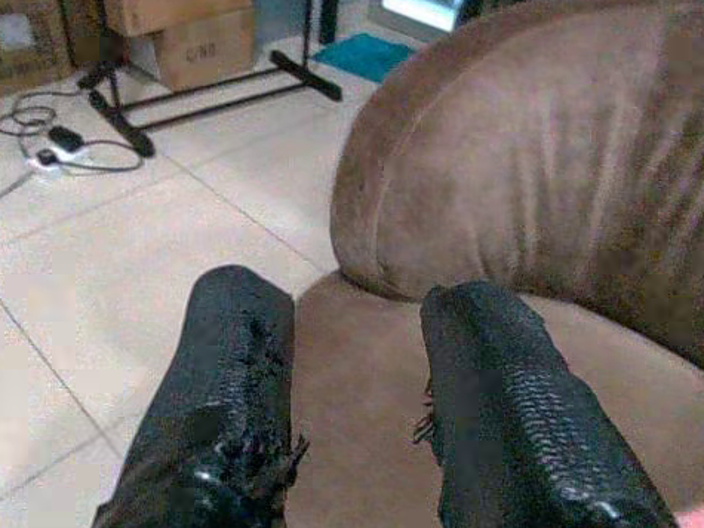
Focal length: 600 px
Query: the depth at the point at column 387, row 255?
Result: 0.677 m
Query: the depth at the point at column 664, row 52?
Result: 0.653 m
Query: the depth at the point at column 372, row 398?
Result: 0.599 m
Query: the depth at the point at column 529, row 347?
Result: 0.077 m
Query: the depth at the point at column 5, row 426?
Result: 0.953 m
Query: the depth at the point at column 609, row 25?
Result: 0.661 m
